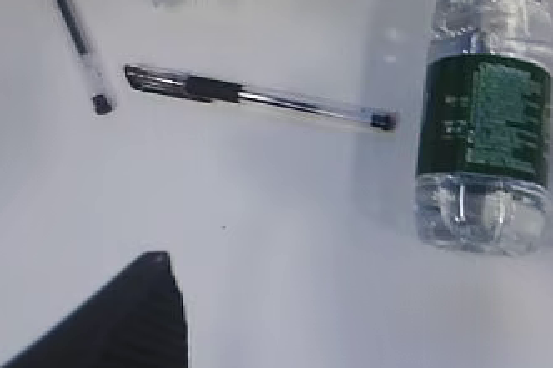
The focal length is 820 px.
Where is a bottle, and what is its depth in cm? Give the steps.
Location: (483, 200)
Opposite edges: (428, 68), (550, 72)
Size in pixels = √((550 − 428)² + (72 − 68)²) = 122 px
Actual size ≈ 5.6 cm
Depth = focal length × actual size ÷ size in pixels = 820 × 5.6 ÷ 122 = 37.6 cm
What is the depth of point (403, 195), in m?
0.412
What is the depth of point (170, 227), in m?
0.428
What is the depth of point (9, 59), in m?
0.473
